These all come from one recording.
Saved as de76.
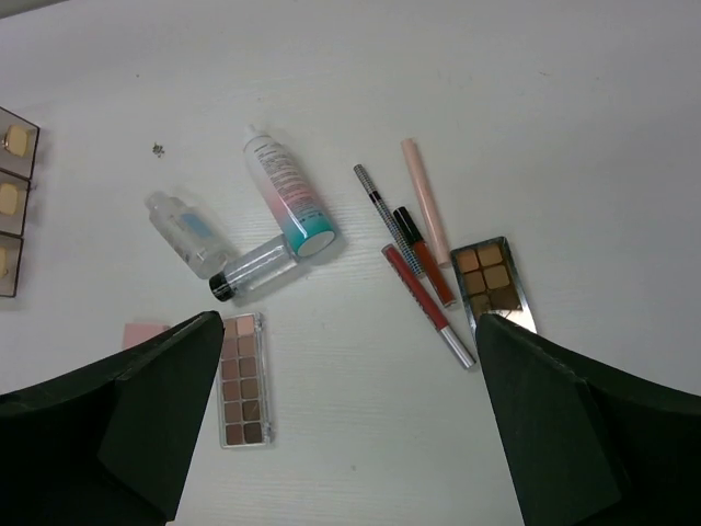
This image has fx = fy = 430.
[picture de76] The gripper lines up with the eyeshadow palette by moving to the right.
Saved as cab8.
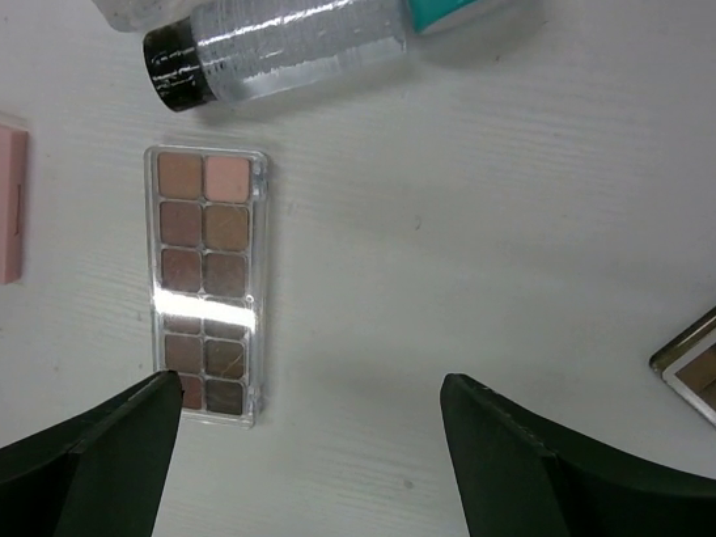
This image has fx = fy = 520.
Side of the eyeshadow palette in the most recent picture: left.
